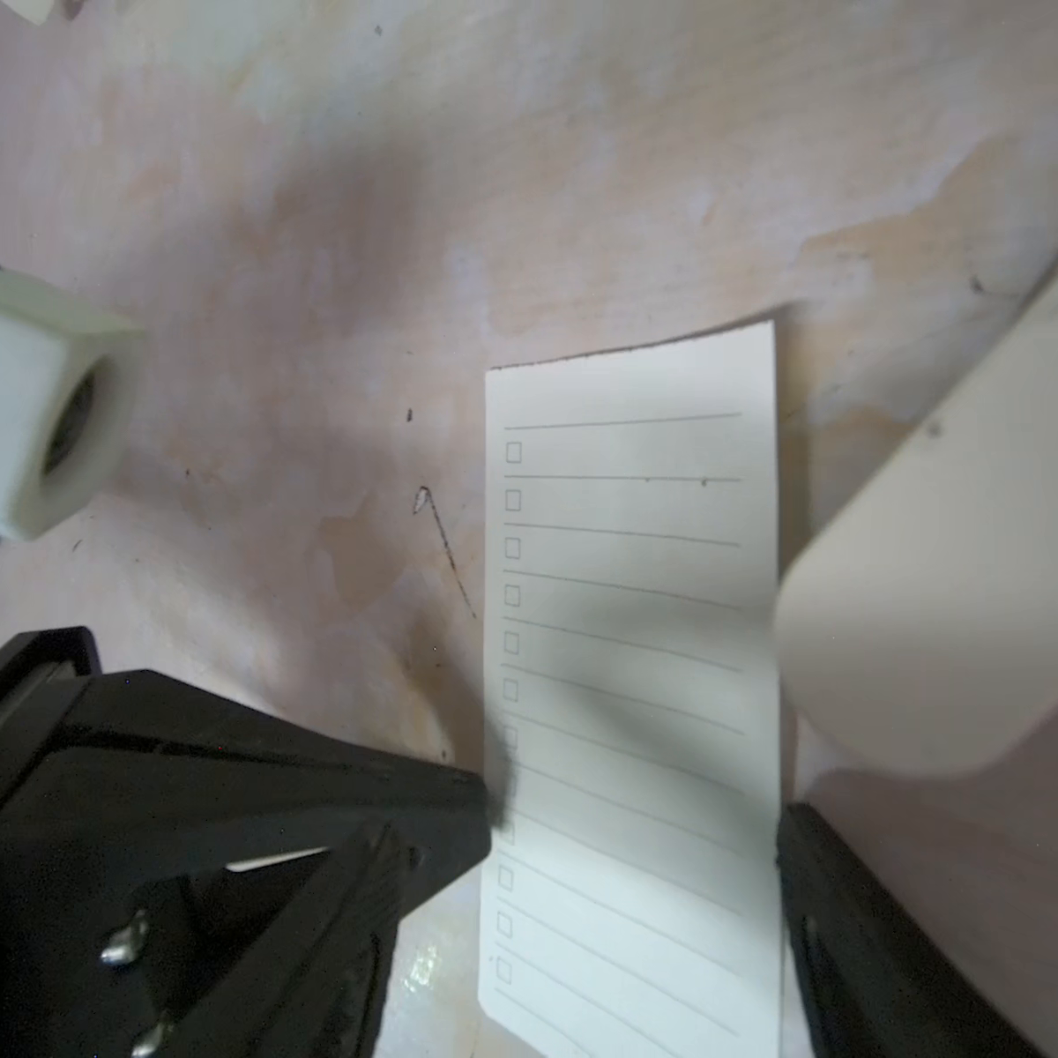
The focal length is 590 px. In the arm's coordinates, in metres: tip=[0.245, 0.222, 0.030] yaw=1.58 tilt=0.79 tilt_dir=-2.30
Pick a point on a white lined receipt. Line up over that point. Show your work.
White lined receipt: pixel (630, 887)
Where the gripper would land: (665, 800)
Offset right in the image ≈ -0.008 m
Offset up in the image ≈ -0.018 m
Image right, in the arm's axes = (cos(yaw), sin(yaw)) = (cos(1.58), sin(1.58)) = (-0.009, 1.000)
Image up, in the arm's axes = (-sin(yaw), cos(yaw)) = (-1.000, -0.009)
Move = offset right × image right + offset up × image up = -0.008 × (-0.009, 1.000) + (-0.018) × (-1.000, -0.009) = (0.018, -0.008) m
Goal = tip + move = (0.245, 0.222) + (0.018, -0.008) = (0.263, 0.214) m
Length of the move = √(0.018² + (-0.008)²) = 0.01970 m
Already lined up (within 0.02 m)? 0.01970 < 0.02, so yes
